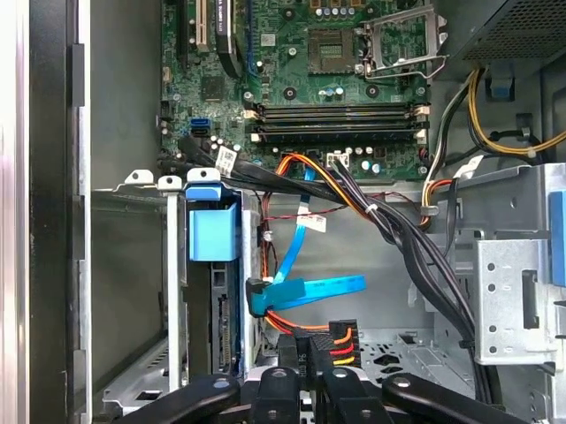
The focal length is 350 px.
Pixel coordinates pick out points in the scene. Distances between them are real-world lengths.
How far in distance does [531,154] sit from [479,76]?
85mm

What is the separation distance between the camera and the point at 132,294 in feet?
0.864

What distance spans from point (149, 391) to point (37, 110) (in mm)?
158

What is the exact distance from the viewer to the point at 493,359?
167 millimetres

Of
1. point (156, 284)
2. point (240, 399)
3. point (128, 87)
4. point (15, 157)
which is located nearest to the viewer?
point (240, 399)

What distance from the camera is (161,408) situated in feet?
0.296

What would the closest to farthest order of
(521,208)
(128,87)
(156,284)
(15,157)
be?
(15,157)
(521,208)
(128,87)
(156,284)

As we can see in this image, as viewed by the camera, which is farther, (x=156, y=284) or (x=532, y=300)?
(x=156, y=284)

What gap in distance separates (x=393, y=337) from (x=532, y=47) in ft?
0.865

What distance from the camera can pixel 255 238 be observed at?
221mm

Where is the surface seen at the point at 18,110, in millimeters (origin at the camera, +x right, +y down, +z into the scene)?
(-127, -51, 167)

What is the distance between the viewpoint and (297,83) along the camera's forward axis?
32.0 cm

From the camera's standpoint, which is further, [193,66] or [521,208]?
[193,66]

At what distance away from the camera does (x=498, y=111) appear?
1.054 feet

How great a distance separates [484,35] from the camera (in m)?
0.248

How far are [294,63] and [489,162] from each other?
0.652ft

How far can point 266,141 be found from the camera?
313 mm

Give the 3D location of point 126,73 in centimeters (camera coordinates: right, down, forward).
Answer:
(-11.4, -10.6, 25.8)

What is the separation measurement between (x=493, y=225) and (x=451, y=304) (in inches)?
2.24

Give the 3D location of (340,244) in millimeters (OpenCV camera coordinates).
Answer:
(57, 27, 334)

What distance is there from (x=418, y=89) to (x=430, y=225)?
12.4cm

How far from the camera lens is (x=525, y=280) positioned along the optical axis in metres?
0.168
